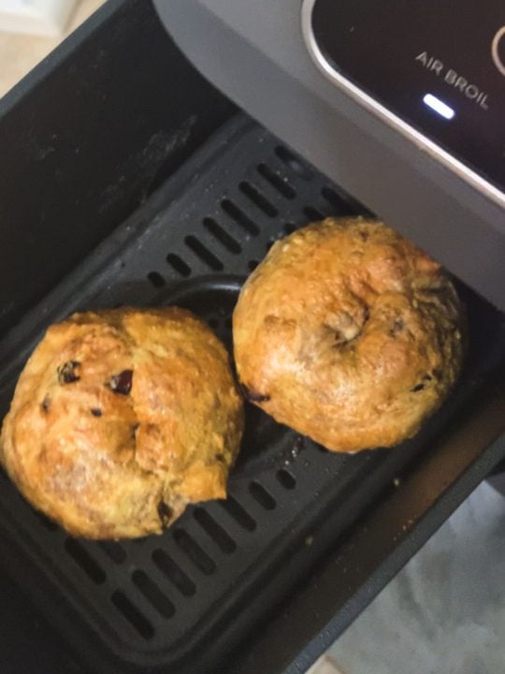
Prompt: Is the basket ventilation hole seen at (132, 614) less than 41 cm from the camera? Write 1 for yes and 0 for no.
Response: 0

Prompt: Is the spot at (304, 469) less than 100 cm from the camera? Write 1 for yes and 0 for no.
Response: 1

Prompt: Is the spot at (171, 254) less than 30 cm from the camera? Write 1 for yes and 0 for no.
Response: 0

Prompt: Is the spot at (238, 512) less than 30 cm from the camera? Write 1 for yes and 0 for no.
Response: 0

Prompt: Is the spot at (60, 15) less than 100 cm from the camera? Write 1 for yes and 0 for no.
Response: 1

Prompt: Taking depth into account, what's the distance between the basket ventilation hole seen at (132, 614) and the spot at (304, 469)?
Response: It comes to 9.9 cm.

